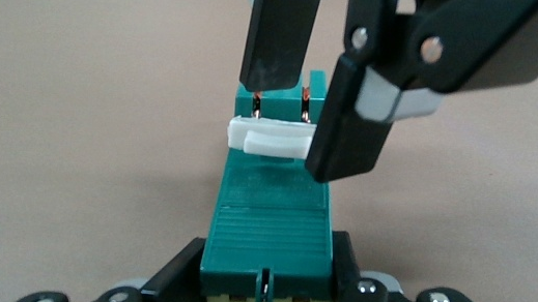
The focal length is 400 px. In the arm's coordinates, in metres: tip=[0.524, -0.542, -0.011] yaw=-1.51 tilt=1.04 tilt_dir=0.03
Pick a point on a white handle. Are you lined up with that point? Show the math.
White handle: pixel (266, 142)
Going straight down, the gripper lands at: (269, 254)
Gap right in the image ≈ -0.001 m
Gap up in the image ≈ 0.009 m
Image right, in the arm's axes = (cos(yaw), sin(yaw)) = (cos(-1.51), sin(-1.51)) = (0.061, -0.998)
Image up, in the arm's axes = (-sin(yaw), cos(yaw)) = (0.998, 0.061)
Move = gap right * image right + gap up * image up = -0.001 * (0.061, -0.998) + 0.009 * (0.998, 0.061) = (0.009, 0.002) m
Target = tip + move = (0.524, -0.542) + (0.009, 0.002) = (0.533, -0.540) m
Distance to move = sqrt(0.009^2 + 0.002^2) = 0.009 m
Lined up (within 0.02 m)? 0.009 < 0.02, so yes
